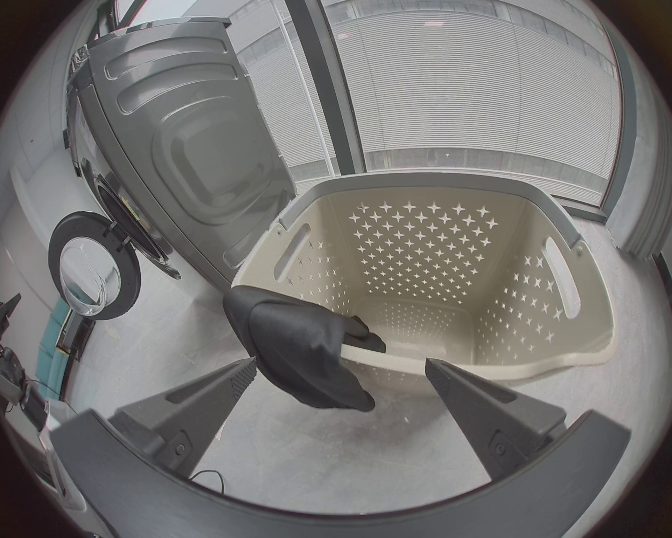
> How far would I have to move to get from point column 417, row 245 to point column 315, row 193 in a straight line in cm? Roughly is fine. Leave out the unit.
21
> How much greater is the camera distance to point column 417, row 245 than to point column 343, row 331 in cm? Roughly is fine. Leave out the unit.
20
> In terms of distance from the camera, does point column 363, row 361 exceed point column 315, row 193? Yes or no?
No.
